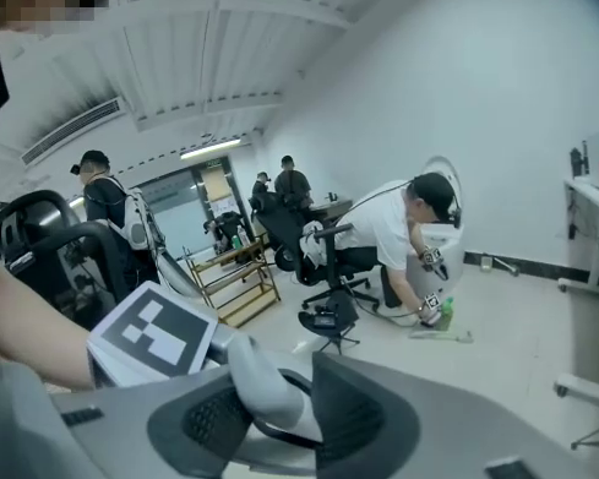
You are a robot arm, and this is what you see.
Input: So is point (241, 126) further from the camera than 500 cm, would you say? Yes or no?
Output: No
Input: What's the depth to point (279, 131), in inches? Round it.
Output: Roughly 134 in
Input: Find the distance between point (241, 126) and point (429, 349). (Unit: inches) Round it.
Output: Roughly 182 in
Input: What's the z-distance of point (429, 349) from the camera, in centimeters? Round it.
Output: Roughly 82 cm
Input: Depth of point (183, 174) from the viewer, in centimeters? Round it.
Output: Roughly 375 cm
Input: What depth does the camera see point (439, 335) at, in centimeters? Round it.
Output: Roughly 89 cm
